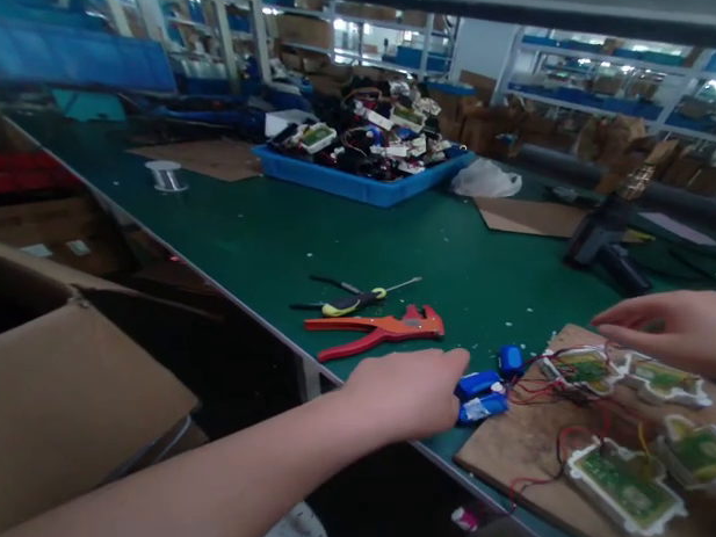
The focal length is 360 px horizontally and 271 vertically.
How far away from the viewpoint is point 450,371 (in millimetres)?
267

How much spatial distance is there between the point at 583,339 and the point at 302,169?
2.546 feet

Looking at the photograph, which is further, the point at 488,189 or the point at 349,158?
the point at 488,189

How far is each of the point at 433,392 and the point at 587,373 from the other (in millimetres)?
244

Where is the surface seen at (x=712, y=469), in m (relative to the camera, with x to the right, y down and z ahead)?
(0.331, 0.247, 0.244)

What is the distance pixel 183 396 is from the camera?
1.663 ft

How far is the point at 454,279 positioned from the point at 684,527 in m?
0.475

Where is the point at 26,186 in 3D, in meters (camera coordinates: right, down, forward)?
(-1.120, -0.354, 1.596)

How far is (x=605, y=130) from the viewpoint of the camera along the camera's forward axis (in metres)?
4.212

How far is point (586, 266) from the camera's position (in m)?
0.637

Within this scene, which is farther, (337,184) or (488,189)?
(488,189)

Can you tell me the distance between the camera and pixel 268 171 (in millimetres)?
1017

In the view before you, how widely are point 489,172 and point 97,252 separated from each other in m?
1.723

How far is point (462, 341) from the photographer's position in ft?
1.472

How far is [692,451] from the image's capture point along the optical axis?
25.8 centimetres

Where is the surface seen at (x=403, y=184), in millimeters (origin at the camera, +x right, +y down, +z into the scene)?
(115, -251, 881)

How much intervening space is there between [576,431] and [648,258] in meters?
0.676

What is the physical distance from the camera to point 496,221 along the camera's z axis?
2.777 feet

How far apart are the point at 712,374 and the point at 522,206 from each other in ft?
2.860

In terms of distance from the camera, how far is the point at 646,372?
0.361m
